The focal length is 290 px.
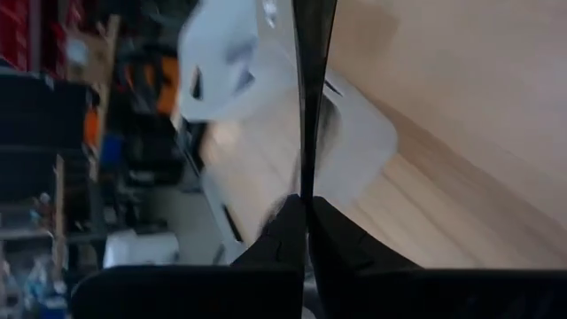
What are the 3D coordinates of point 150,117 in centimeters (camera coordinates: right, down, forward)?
(-124.1, -41.2, 262.3)

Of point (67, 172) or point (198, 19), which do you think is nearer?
point (198, 19)

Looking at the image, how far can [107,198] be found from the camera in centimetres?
334.5

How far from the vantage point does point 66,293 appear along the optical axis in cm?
295.4

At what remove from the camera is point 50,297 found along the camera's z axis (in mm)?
2912

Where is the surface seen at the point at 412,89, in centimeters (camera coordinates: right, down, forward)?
(10.0, -5.8, 22.5)

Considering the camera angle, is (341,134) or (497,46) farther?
(341,134)

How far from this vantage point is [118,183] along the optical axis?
3260mm

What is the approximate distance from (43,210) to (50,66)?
4.927 ft

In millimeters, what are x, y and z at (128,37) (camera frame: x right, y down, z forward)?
(-1186, -945, 2156)

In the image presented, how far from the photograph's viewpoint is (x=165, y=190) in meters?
3.172

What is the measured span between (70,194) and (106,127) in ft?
3.991

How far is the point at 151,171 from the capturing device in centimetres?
263.8

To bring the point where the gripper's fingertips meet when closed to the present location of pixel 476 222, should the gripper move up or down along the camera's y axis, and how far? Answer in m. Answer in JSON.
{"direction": "down", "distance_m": 0.021}

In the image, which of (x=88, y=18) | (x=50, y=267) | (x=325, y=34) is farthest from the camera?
(x=50, y=267)

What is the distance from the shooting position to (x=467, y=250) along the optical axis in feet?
0.630

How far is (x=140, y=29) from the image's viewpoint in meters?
2.154

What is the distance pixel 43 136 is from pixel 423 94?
14.644ft

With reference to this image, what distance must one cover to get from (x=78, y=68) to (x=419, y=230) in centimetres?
240.4

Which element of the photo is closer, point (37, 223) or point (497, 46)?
point (497, 46)

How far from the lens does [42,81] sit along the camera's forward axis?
3.220 meters

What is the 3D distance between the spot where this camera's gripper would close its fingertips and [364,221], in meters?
0.162

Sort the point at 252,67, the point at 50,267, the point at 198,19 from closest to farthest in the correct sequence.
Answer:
the point at 252,67
the point at 198,19
the point at 50,267

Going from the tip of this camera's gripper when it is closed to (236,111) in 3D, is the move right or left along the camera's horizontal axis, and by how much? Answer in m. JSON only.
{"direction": "left", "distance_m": 0.075}

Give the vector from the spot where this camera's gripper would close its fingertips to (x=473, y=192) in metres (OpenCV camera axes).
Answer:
(0.116, 0.001, 0.081)

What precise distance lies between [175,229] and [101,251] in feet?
3.272

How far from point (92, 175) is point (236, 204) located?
2.642 m
